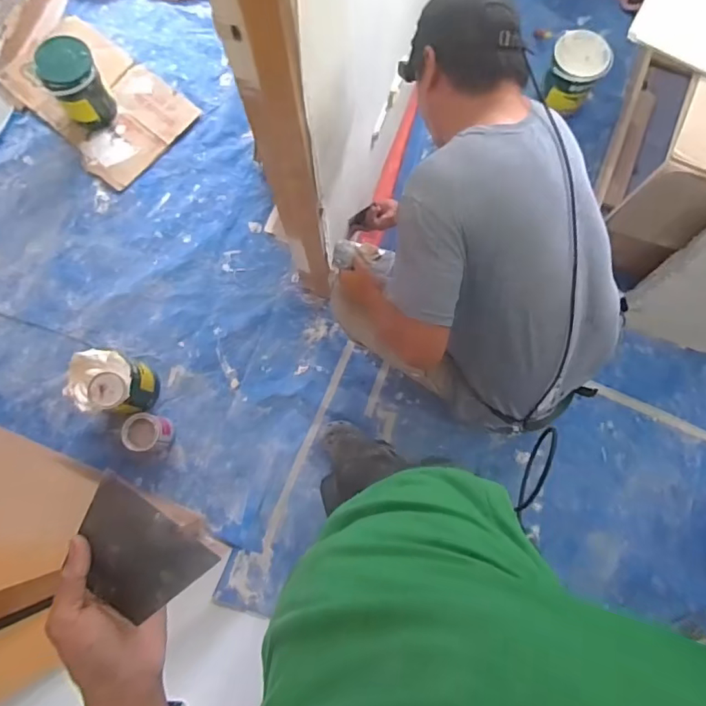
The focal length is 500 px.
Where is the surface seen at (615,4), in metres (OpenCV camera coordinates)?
(1.003, -1.329, 1.908)

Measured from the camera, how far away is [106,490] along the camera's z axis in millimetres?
390

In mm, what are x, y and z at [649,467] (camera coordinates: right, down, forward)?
(894, 346, 1508)

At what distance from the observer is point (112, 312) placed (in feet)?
5.326

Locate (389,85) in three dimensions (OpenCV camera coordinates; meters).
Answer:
(0.098, -0.720, 1.346)

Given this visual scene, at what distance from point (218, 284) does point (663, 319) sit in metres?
1.375

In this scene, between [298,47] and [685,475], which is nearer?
[298,47]

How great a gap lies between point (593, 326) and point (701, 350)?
902 mm

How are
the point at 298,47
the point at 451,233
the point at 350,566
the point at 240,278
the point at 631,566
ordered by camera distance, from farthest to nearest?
the point at 240,278, the point at 631,566, the point at 451,233, the point at 298,47, the point at 350,566

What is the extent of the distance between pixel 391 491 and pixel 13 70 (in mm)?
2228

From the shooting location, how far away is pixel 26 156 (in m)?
1.811

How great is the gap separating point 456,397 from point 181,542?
76.1 cm

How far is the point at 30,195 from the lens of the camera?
176.8cm

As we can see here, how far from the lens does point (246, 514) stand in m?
1.494

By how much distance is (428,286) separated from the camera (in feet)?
2.641

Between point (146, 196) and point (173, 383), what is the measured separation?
26.27 inches

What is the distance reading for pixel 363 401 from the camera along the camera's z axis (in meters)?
1.560

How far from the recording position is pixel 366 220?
150.8cm

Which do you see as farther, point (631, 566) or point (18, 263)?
point (18, 263)

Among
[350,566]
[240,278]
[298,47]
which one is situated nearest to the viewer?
[350,566]

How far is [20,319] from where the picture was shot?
166.8cm

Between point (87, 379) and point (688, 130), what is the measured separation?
1611 millimetres

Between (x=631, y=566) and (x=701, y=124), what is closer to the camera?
(x=701, y=124)
